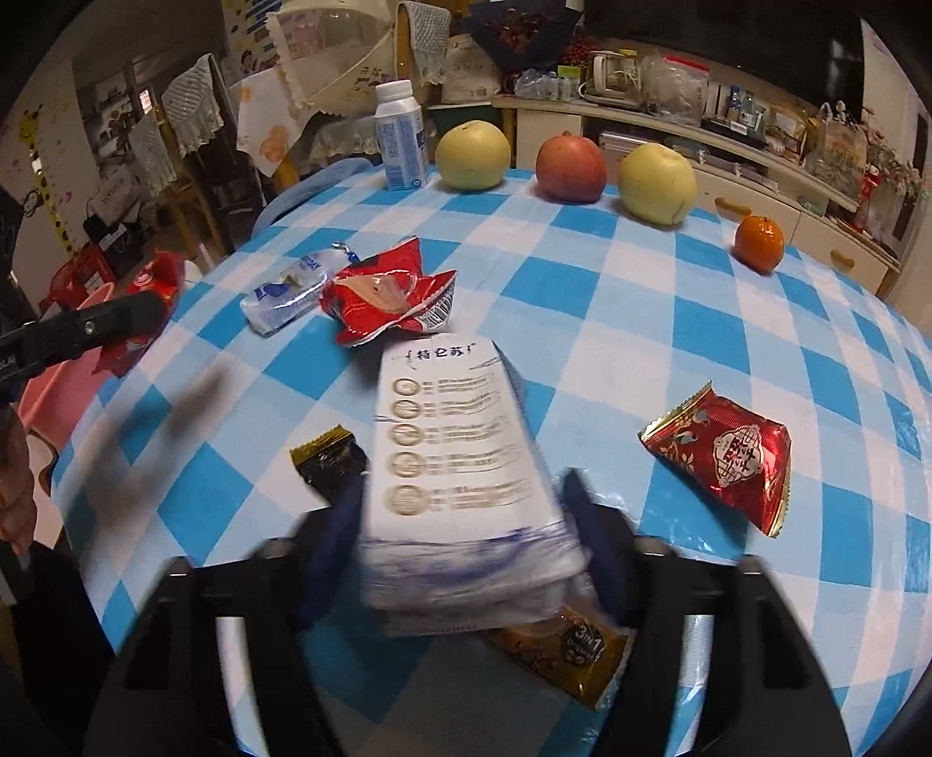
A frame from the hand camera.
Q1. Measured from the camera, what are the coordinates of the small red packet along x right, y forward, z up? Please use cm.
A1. [10.9, 12.0, -2.9]

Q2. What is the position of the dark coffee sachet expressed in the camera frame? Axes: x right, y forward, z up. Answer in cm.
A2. [-5.9, 14.5, -3.5]

